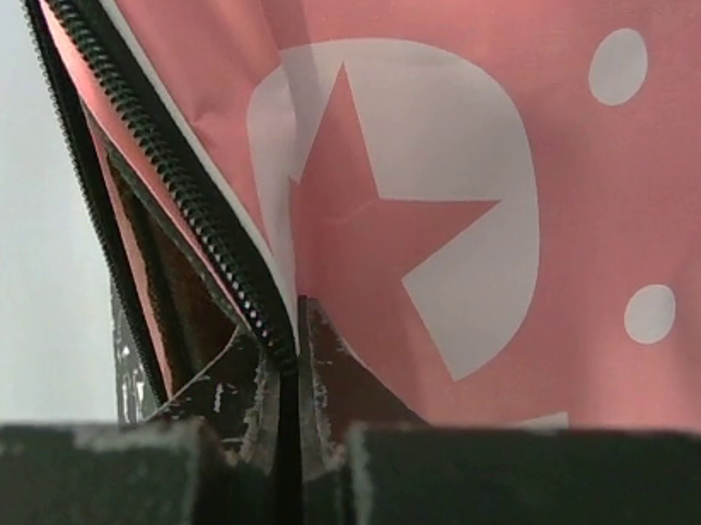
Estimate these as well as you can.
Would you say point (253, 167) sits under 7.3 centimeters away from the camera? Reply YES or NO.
NO
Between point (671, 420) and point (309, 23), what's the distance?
Close to 0.173 meters.
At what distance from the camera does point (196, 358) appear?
0.136 meters.
